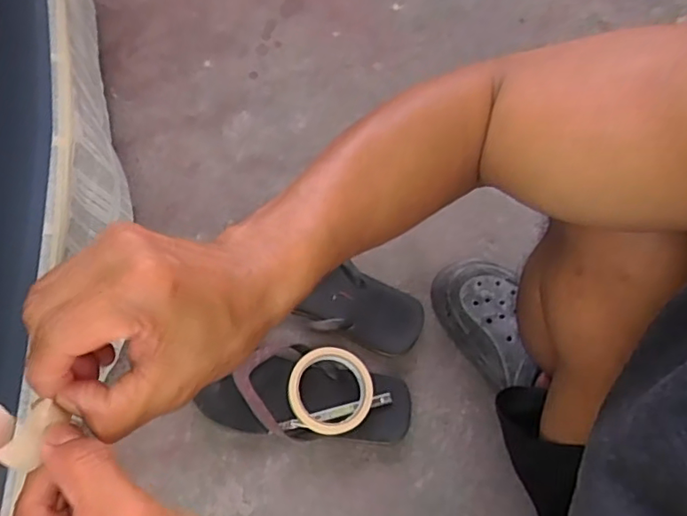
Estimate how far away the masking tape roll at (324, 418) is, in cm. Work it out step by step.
Endpoints: (329, 346), (329, 437)
Physical size: about 10.7 cm
Size in the image = 437 - 346 = 91 px
Focal length: about 560 px
Depth = focal length * physical size / size in the image = 560 * 10.7 / 91 = 65.8 cm
